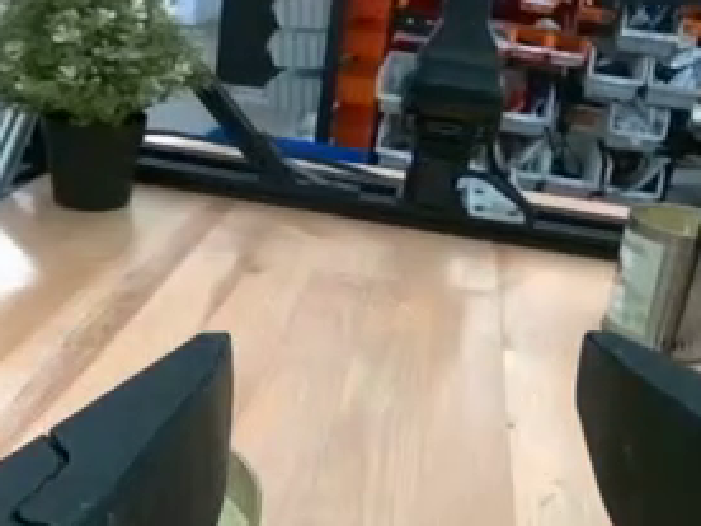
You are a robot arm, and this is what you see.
Would you say the spot at pixel (506, 501) sits under 75 cm away from the camera?
Answer: Yes
How far does the camera sit from the spot at pixel (245, 80)? Give it in centimetres.
Answer: 393.7 cm
Range to the spot at pixel (681, 105)? Give it in centimetres.
Answer: 244.4 cm
